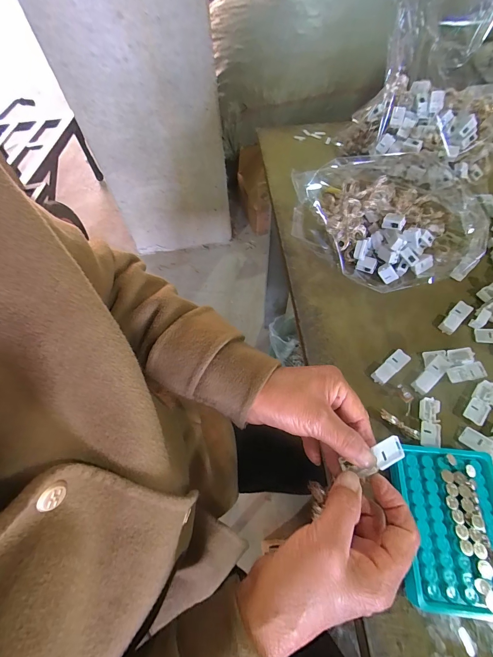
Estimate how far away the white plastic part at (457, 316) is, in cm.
39.3
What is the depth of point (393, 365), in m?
0.357
